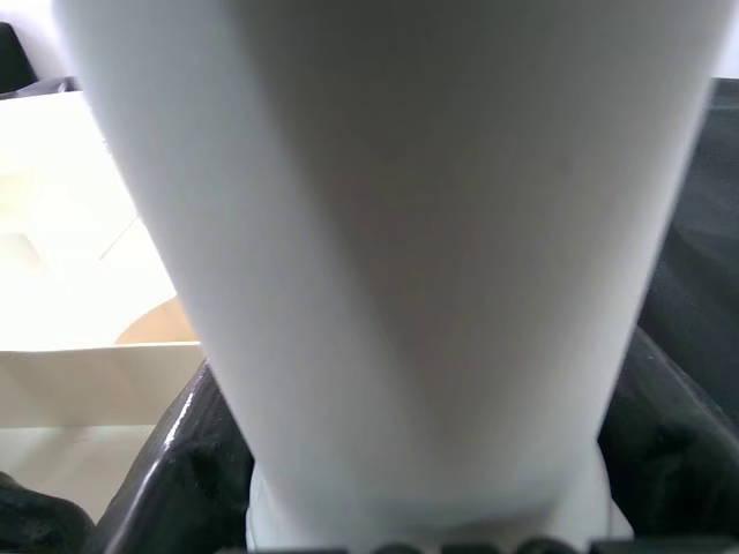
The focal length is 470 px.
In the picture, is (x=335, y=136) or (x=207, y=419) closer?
(x=335, y=136)

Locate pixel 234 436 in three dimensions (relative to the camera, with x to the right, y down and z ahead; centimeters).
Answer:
(-1.9, 2.3, 6.5)

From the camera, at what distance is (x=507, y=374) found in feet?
0.192

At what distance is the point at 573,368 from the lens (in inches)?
2.42

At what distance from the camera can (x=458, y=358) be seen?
57 mm

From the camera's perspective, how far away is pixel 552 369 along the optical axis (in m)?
0.060

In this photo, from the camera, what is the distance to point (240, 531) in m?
0.064

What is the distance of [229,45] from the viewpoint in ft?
0.135

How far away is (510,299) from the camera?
0.053m

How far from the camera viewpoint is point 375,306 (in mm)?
53

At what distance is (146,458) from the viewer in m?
0.061

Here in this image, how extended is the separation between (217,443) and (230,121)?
0.043 metres

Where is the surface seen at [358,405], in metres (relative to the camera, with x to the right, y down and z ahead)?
(-0.001, 0.017, 0.061)

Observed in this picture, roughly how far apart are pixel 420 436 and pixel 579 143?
41 millimetres

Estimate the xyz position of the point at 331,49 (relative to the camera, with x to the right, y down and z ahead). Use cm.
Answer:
(-0.3, -1.9, 4.0)

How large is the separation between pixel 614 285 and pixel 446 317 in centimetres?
2.2

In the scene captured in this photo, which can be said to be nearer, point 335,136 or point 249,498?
point 335,136

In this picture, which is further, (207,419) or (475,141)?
(207,419)

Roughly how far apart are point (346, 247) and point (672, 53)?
0.119 ft
